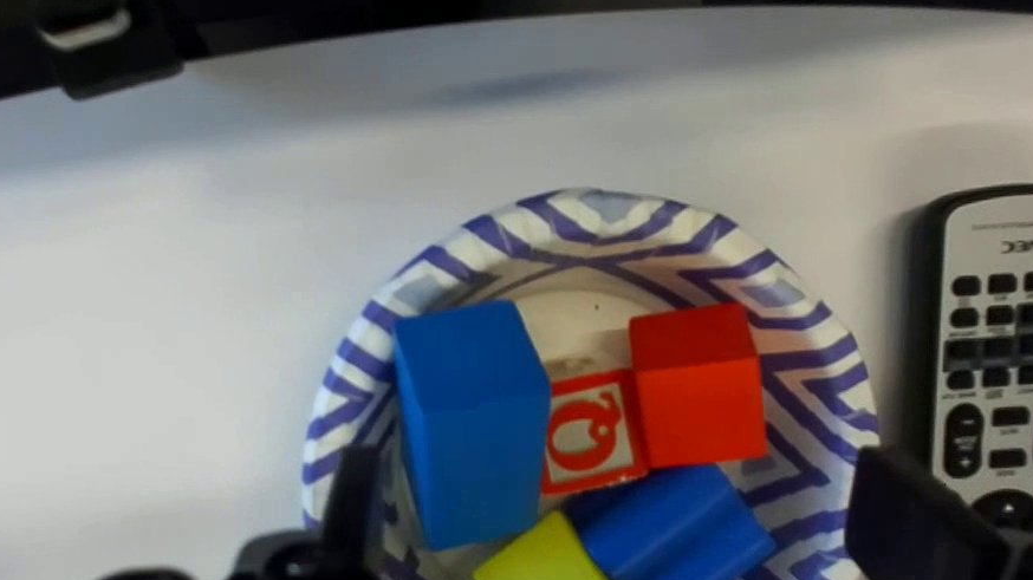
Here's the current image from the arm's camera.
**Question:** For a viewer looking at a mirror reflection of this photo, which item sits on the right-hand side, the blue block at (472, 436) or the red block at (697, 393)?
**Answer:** The blue block

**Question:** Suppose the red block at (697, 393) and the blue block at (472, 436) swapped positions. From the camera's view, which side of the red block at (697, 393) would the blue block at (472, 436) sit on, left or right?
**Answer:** Right

